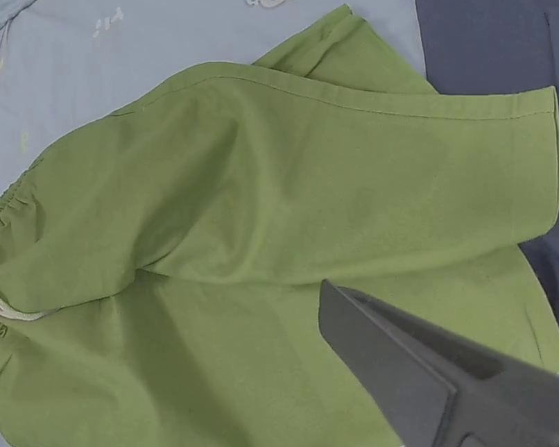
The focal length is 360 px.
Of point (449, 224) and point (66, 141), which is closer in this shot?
point (449, 224)

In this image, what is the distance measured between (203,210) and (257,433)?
153 millimetres

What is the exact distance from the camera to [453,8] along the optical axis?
22.2 centimetres

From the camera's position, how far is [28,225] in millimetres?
286

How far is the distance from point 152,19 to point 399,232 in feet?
1.054

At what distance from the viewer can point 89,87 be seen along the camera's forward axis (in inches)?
13.90

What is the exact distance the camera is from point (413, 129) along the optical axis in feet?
0.697

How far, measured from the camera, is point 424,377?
0.229 feet

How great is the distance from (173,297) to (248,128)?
139 millimetres

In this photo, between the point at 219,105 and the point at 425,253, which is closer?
the point at 425,253

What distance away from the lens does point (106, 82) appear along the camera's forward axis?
0.342 metres

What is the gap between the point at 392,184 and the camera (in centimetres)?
21.4

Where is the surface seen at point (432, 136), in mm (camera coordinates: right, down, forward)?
(90, -45, 209)

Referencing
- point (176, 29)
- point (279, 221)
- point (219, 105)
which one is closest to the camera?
point (279, 221)

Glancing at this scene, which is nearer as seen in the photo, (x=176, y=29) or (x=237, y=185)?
(x=237, y=185)

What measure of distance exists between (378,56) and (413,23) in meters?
0.042

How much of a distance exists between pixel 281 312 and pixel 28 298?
0.206 m

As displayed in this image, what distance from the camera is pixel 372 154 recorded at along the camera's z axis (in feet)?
0.718

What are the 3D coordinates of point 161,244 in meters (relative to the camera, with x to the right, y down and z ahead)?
(-0.082, 0.017, 0.253)

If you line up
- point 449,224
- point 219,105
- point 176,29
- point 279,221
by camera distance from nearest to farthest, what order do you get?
point 449,224, point 279,221, point 219,105, point 176,29

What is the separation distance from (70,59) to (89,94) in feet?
0.289

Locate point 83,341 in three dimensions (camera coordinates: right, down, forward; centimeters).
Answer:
(-14.6, 10.2, 26.0)

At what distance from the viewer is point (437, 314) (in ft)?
0.677
